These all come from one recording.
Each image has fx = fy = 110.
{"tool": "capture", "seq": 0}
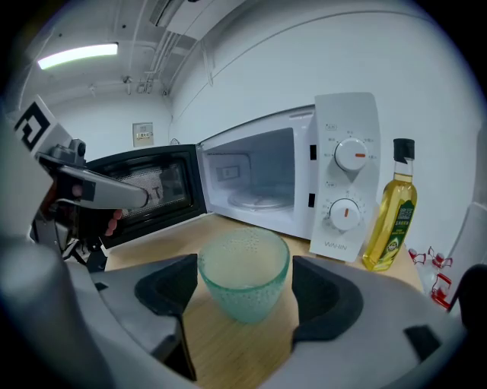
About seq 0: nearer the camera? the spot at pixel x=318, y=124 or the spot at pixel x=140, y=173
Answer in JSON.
{"result": "spot at pixel x=318, y=124"}
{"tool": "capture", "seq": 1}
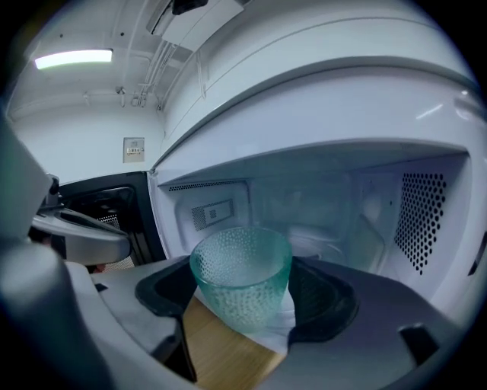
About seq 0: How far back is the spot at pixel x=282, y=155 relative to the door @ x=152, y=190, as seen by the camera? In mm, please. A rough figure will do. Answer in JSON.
{"result_mm": 156}
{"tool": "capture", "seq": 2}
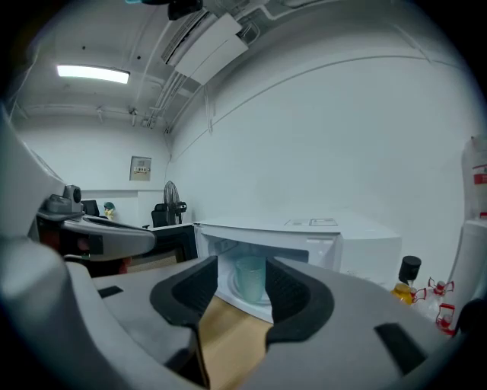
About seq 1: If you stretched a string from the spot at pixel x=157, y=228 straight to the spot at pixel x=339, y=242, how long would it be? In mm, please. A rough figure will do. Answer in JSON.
{"result_mm": 380}
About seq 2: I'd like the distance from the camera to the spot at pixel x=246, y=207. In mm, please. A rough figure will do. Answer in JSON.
{"result_mm": 1027}
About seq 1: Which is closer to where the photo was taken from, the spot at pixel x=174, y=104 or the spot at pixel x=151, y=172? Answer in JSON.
{"result": "spot at pixel x=151, y=172"}
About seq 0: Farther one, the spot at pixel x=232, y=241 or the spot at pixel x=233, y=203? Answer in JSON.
{"result": "spot at pixel x=233, y=203"}
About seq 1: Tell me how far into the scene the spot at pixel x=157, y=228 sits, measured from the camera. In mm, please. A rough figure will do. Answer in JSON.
{"result_mm": 164}
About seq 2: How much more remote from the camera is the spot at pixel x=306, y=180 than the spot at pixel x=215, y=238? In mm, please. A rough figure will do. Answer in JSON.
{"result_mm": 337}
